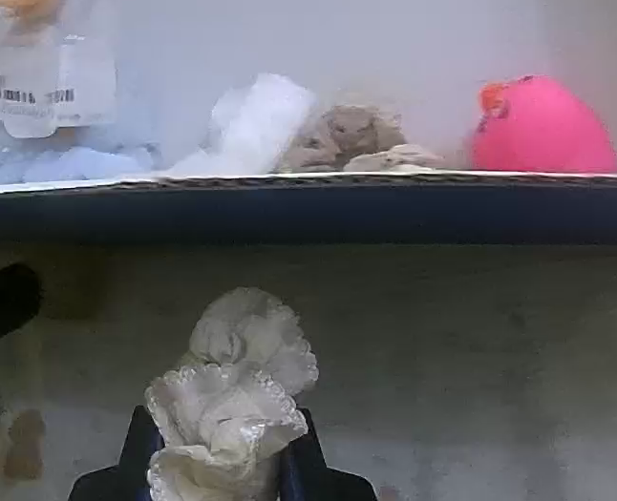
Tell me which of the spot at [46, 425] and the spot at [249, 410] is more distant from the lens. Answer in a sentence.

The spot at [46, 425] is further.

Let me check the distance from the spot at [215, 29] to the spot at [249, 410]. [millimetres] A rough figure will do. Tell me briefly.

Around 171 millimetres.

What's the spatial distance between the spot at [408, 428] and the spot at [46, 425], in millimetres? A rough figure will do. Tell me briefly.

Around 126 millimetres.

